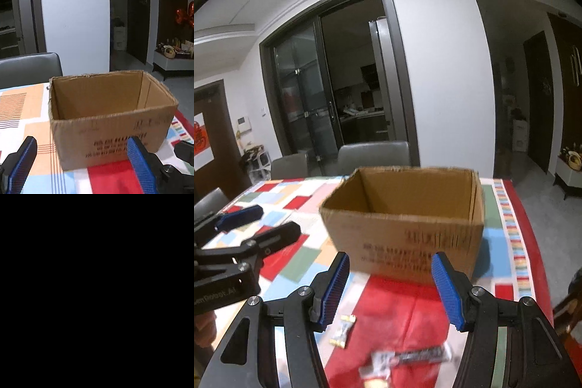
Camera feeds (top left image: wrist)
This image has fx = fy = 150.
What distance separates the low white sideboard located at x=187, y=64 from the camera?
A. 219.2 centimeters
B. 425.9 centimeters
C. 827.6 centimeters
A
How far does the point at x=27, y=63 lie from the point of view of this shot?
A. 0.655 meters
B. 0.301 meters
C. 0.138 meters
A
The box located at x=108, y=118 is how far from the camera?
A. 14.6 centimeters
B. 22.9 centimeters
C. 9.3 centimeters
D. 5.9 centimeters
B
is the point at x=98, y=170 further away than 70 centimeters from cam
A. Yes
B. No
B
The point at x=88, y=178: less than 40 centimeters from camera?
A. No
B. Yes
B
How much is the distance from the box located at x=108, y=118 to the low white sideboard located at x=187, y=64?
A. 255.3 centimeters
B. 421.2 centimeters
A
